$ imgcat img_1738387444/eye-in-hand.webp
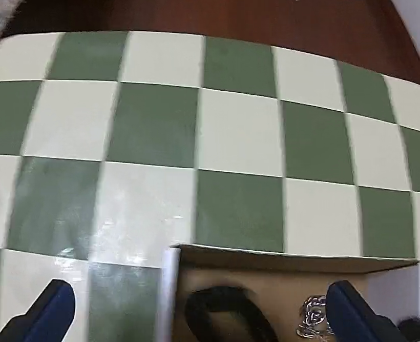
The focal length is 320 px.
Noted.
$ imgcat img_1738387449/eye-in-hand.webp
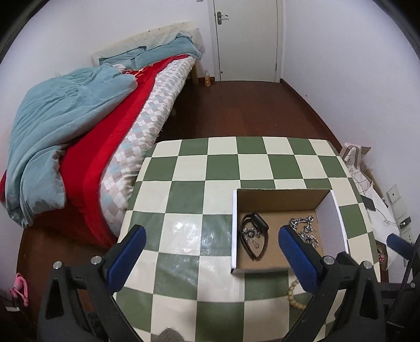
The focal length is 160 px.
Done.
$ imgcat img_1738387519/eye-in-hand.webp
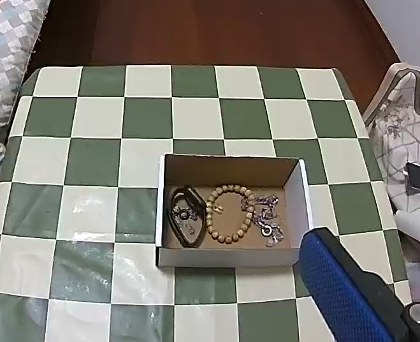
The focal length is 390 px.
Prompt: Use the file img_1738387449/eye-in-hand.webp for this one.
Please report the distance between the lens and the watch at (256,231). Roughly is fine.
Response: 27 cm

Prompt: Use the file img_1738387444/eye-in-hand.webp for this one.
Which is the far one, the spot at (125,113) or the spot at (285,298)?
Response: The spot at (125,113)

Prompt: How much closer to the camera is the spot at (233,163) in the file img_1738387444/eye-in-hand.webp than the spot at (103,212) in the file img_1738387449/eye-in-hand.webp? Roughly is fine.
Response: 7 cm

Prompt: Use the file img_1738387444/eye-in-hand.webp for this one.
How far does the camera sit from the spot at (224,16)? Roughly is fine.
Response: 95 cm

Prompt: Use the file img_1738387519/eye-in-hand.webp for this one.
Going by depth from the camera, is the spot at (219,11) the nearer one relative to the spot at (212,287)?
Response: No

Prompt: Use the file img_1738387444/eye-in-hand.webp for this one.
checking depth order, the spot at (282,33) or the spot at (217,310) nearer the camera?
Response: The spot at (217,310)

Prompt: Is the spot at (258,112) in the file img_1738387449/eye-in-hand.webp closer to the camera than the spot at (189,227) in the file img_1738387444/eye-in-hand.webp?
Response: No

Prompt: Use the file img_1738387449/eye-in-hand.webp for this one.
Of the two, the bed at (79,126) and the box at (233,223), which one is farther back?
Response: The bed

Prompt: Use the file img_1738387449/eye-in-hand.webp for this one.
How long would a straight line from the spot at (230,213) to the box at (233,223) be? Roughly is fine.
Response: 9 cm

